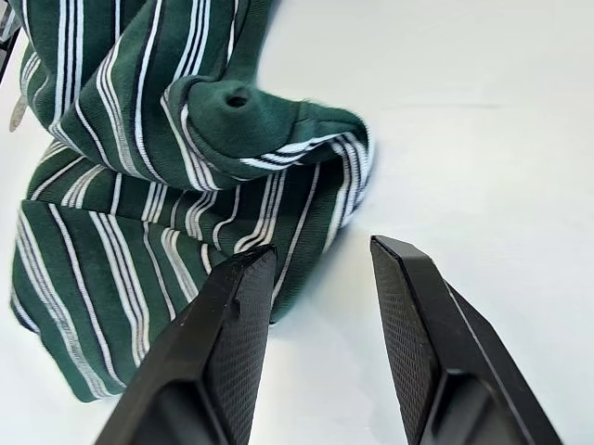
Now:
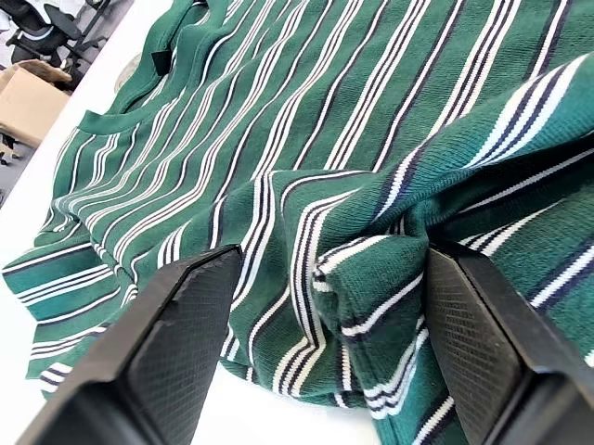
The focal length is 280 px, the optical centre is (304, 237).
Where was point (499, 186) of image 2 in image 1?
moved
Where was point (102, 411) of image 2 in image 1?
on the gripper
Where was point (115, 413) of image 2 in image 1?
on the gripper
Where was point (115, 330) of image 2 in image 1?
on the gripper
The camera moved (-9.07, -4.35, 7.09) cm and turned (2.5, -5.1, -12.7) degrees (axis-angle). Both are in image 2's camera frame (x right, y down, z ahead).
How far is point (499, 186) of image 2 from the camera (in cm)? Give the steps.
Match in image 1: it moved, so can't triangulate
Estimated depth ≈ 8.7 cm
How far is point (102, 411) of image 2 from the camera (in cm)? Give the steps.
Match in image 1: it moves with the camera, so can't triangulate
Estimated depth ≈ 5.0 cm
